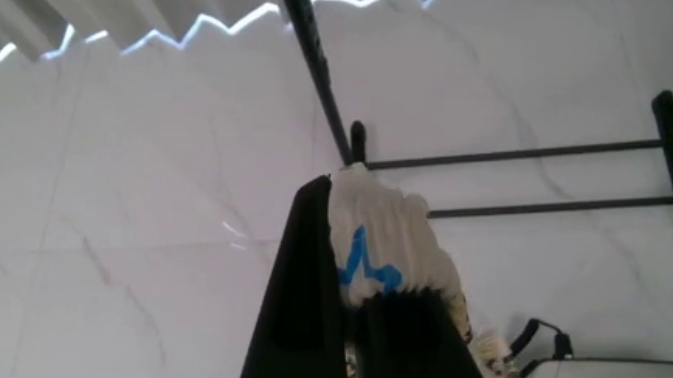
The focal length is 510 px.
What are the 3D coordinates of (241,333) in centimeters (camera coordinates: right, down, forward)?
(-22.3, 34.0, 115.8)

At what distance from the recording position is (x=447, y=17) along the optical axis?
144.1 centimetres

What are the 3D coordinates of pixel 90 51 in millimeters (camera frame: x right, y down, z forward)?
(-799, -448, 1591)

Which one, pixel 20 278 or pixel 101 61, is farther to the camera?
pixel 101 61

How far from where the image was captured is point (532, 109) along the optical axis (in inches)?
51.34

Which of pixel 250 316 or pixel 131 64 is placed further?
pixel 131 64

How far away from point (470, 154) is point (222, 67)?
2.471ft

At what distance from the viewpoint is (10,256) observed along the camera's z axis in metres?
1.355

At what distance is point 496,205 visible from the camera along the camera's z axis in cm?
121.5

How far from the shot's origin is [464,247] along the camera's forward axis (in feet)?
3.882

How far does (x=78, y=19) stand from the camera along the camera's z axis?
4.884 feet

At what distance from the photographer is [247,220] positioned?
4.233 ft

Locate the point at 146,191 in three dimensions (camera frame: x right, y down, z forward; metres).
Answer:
(-0.529, 0.007, 1.369)

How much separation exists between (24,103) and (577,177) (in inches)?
63.98

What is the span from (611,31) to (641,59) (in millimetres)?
104

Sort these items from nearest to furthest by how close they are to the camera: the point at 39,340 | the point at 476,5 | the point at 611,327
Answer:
the point at 611,327 → the point at 39,340 → the point at 476,5

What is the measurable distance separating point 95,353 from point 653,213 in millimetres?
1346

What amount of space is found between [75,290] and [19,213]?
1.099 ft

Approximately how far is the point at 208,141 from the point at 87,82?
0.497 m

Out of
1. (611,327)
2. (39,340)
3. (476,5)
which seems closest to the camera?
(611,327)

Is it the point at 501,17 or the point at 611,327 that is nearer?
the point at 611,327

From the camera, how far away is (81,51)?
5.242 feet

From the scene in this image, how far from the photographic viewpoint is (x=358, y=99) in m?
1.387
